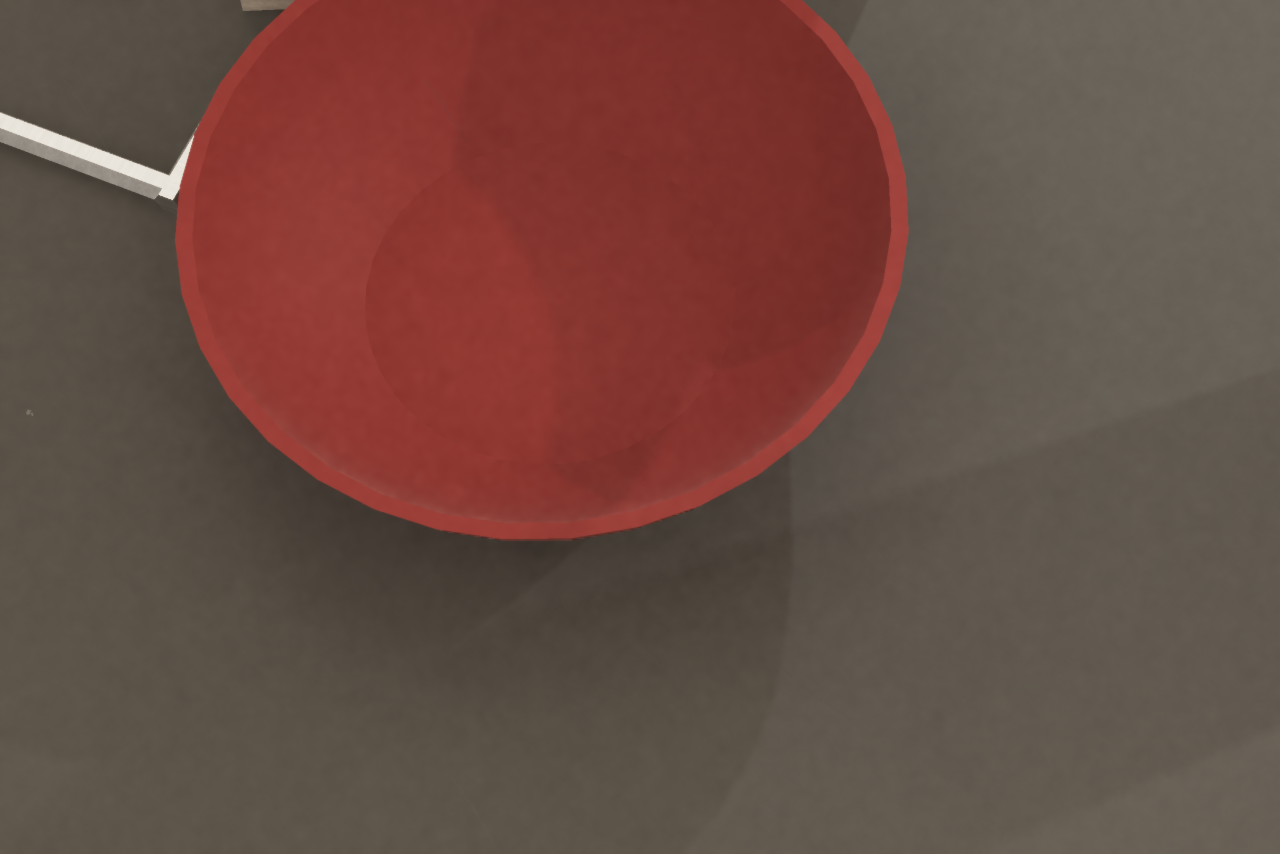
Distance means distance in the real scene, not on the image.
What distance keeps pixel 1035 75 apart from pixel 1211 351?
0.223 ft

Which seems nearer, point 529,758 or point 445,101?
point 529,758

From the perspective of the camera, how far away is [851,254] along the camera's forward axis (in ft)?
1.765

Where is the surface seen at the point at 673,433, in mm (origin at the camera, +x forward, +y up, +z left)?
(541, -1, -6)

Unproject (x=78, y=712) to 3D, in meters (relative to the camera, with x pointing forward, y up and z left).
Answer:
(0.525, -0.050, 0.098)

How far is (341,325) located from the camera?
0.552 metres

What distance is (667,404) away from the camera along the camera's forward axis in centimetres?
54.6

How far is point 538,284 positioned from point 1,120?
0.110 meters

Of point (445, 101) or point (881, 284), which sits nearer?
point (881, 284)

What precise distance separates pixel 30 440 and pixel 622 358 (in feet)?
0.359

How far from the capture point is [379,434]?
1.764 feet

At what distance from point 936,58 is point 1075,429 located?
0.084 m

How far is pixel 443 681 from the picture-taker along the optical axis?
52.6 cm

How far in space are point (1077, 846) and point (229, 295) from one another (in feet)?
0.579

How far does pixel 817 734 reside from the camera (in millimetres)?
520

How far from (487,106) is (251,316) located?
6.7cm

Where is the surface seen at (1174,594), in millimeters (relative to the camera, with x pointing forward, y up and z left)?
(531, -30, -95)

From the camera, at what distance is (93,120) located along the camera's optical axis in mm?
582

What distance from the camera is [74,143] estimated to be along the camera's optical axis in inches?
22.58

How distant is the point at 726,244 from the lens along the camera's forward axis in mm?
561
